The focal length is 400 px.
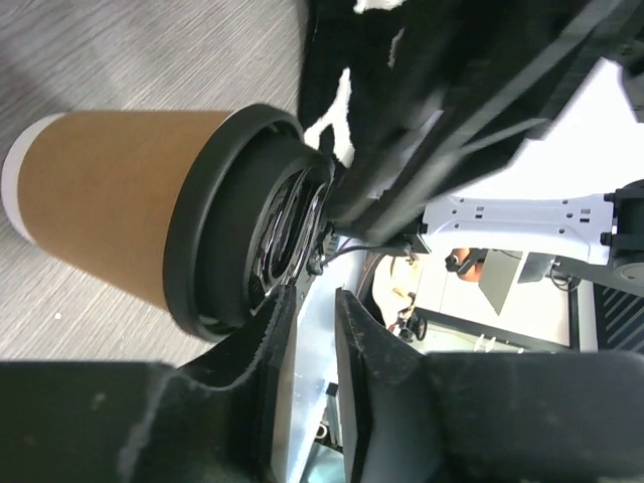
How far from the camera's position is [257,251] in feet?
0.405

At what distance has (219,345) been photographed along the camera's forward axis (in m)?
0.086

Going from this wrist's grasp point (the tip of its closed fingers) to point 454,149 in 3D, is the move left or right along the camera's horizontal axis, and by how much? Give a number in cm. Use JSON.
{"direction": "right", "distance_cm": 4.3}

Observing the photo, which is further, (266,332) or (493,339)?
(493,339)

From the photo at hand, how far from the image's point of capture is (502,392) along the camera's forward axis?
3.3 centimetres

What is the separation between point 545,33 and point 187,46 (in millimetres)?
191

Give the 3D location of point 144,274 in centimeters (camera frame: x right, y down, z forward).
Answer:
(-5.5, 0.9, 12.2)

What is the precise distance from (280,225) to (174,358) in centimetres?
19.7

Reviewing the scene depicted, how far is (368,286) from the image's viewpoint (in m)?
0.975

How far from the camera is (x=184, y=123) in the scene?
128 mm

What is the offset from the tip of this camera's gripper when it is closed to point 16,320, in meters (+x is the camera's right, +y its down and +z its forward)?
(-0.125, 0.014, 0.015)

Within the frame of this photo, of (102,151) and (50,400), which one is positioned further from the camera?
(102,151)

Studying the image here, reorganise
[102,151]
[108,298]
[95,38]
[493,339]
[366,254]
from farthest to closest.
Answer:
[493,339], [366,254], [108,298], [95,38], [102,151]

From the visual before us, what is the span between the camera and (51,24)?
15.1 centimetres

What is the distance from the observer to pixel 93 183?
128mm

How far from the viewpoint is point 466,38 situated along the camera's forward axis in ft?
0.395

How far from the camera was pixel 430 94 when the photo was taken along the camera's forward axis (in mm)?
126

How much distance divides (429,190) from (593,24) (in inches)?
2.40

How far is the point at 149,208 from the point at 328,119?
311mm

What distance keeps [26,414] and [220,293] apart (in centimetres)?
8.9

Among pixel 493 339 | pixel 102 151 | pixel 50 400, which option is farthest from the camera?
pixel 493 339

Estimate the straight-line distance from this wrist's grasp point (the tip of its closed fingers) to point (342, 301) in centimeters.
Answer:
3.2

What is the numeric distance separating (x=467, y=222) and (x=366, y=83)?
0.203m

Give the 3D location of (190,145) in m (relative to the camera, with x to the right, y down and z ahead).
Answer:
(-0.040, -0.030, 0.120)

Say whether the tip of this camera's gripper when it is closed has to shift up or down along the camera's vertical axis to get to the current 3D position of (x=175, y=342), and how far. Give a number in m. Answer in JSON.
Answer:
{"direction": "down", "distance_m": 0.053}

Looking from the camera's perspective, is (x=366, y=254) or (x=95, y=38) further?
(x=366, y=254)

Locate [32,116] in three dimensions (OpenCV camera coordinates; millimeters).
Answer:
(-113, -50, 152)
